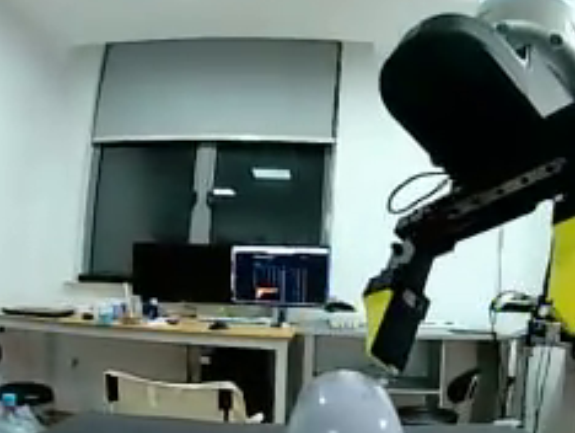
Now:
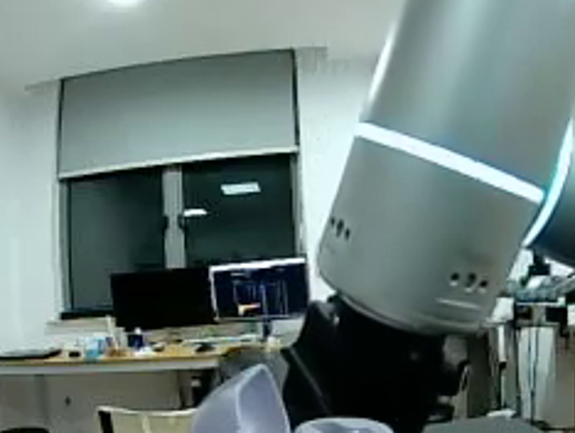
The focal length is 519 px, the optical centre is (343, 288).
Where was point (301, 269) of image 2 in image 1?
[323, 259]
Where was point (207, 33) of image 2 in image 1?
[257, 15]
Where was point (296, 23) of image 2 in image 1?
[345, 15]
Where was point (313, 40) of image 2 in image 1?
[361, 35]
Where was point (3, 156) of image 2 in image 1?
[40, 113]
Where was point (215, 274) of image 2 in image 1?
[237, 254]
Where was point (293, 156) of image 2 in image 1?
[329, 147]
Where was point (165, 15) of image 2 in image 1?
out of view
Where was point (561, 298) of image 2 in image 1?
out of view
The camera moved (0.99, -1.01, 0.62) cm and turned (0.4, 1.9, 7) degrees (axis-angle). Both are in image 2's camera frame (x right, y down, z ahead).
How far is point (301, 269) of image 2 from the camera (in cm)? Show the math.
Same point in image 1: (323, 259)
Lens distortion: small
Without the rotation = (323, 259) rotated by (-0.4, -1.9, -7) degrees = (303, 266)
Shift in y = 266 - 269 = -3 px, too small to triangulate
Depth by eye ≈ 277.3 cm
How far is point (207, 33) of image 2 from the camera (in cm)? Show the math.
Same point in image 1: (257, 15)
Lens distortion: too large to triangulate
Depth by eye ≈ 261.0 cm
